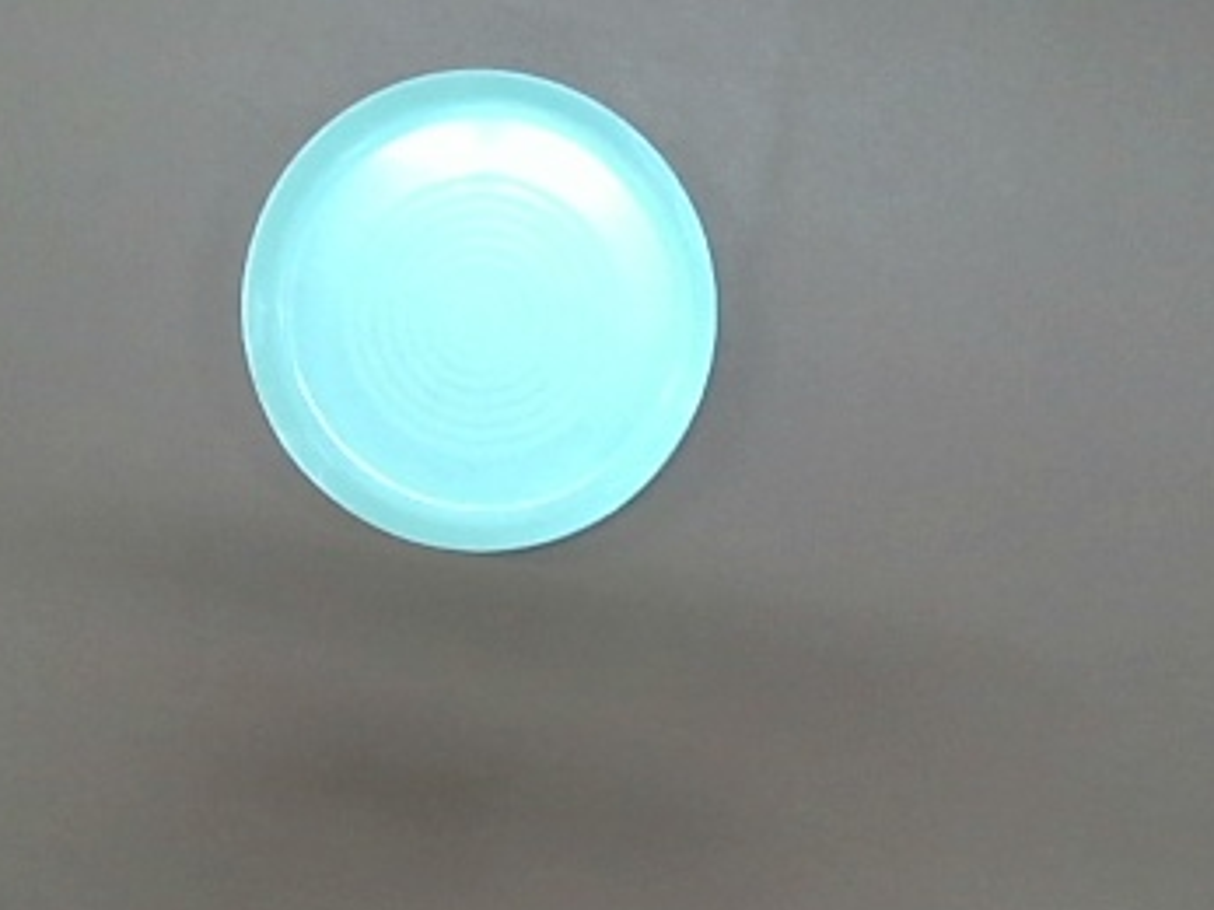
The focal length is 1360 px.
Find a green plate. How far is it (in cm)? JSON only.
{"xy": [481, 309], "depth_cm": 54.0}
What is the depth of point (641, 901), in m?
0.587
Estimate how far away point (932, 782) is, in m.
0.573
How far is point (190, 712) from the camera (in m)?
0.577
